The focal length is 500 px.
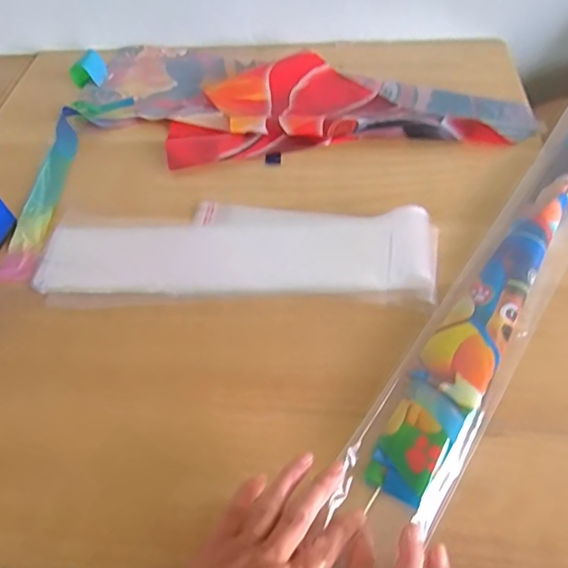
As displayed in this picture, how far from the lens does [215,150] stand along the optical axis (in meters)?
0.657

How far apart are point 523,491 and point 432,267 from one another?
215mm

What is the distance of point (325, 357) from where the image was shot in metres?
0.471

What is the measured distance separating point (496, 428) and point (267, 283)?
0.826 feet

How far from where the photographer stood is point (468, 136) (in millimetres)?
638

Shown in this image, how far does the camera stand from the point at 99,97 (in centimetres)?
75.6

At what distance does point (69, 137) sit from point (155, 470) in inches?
19.33

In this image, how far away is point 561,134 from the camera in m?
0.626

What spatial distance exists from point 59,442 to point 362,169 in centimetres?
45.3

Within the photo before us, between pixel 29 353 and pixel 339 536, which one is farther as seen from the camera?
pixel 29 353

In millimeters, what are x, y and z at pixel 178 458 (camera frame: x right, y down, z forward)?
(-88, 146, 419)

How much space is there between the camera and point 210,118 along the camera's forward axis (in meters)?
0.697

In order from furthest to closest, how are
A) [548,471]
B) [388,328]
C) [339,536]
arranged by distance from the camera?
1. [388,328]
2. [548,471]
3. [339,536]

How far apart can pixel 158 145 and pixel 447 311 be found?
1.413 feet

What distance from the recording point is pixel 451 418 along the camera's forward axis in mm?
408

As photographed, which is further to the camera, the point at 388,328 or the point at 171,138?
the point at 171,138

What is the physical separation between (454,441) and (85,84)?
73.0 centimetres

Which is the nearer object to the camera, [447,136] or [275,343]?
[275,343]

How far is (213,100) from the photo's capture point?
2.329 feet

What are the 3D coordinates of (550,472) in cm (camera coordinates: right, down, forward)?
(21.1, 15.0, 39.6)

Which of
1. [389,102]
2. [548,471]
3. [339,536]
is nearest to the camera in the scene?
[339,536]

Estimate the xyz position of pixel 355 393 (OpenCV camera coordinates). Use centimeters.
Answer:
(6.3, 9.7, 44.2)

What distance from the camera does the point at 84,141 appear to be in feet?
2.279
